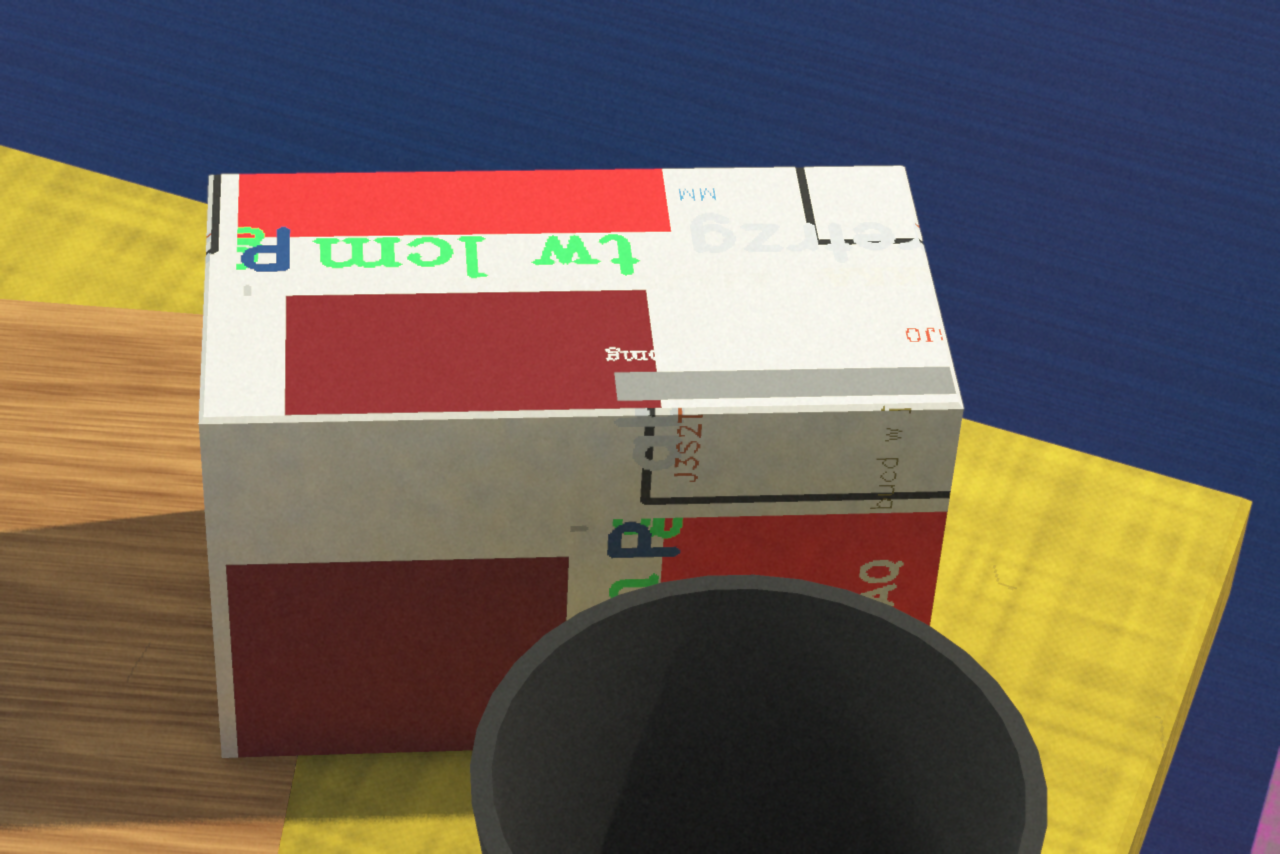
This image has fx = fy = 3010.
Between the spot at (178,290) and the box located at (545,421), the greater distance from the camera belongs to the spot at (178,290).
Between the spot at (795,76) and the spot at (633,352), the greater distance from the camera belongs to the spot at (795,76).
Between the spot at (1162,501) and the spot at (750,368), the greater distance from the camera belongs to the spot at (1162,501).
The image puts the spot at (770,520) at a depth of 499mm.
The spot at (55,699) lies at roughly 536mm from the camera.
